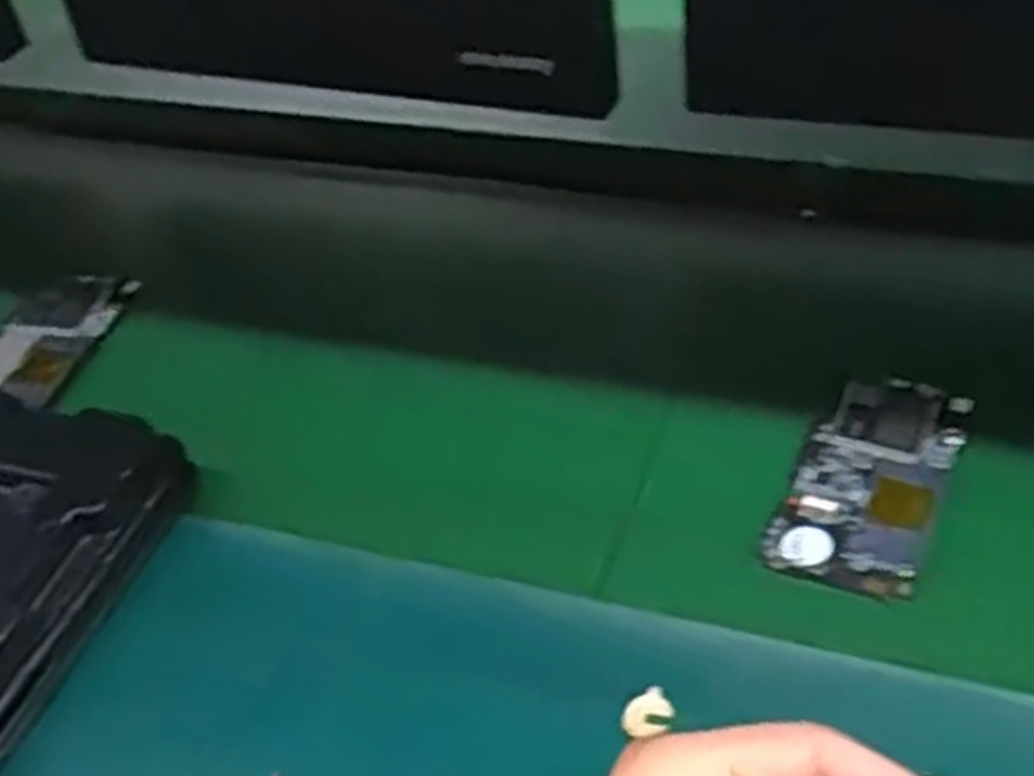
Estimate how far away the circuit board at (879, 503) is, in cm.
51.7
